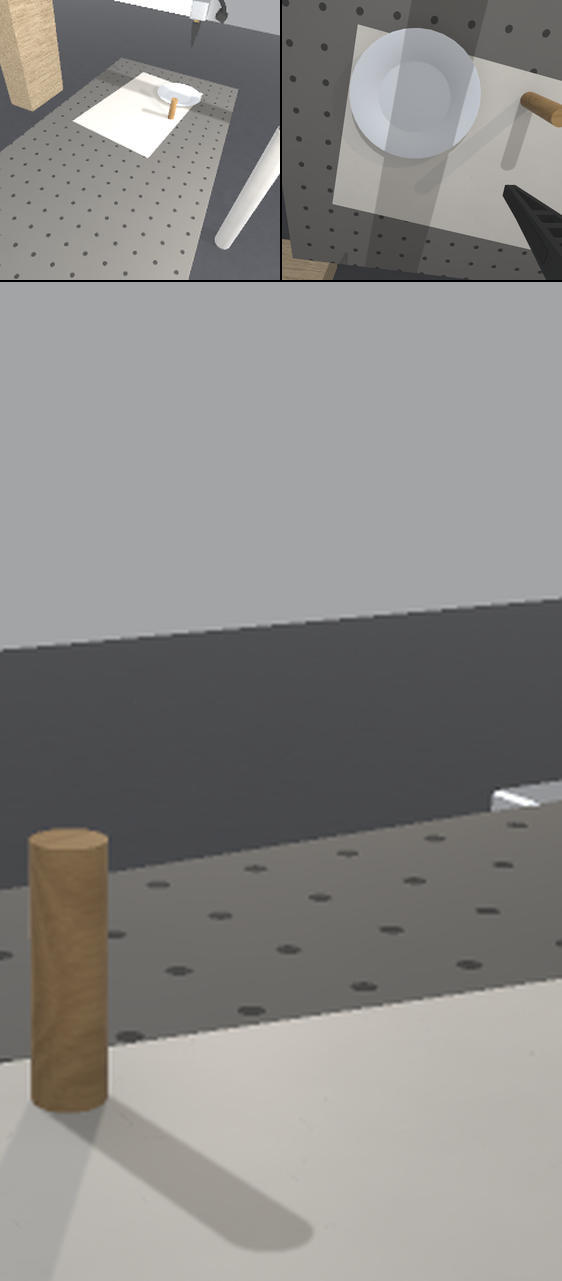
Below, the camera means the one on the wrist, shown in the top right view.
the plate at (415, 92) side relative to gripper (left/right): right
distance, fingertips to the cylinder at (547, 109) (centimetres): 22.8
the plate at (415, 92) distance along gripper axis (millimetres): 228
